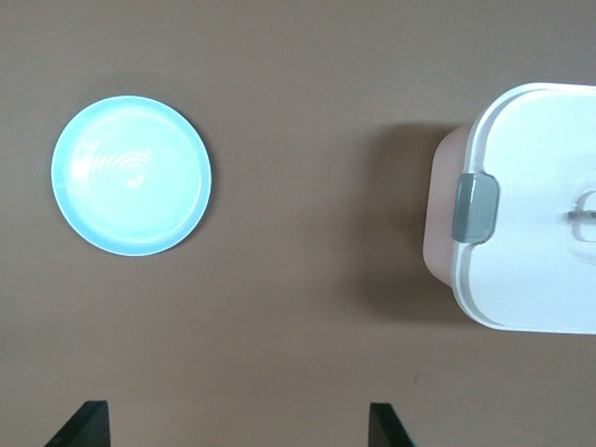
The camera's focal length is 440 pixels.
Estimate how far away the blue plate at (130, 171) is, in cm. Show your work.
Real span ≈ 18.6 cm
Edge pixels: (131, 96), (131, 255)
Span in pixels = 255 − 96 = 159 px
Depth = focal length × real span ÷ span in pixels = 440 × 18.6 ÷ 159 = 51.5 cm
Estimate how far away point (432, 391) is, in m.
0.614
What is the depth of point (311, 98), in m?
0.532
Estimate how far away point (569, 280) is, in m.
0.431
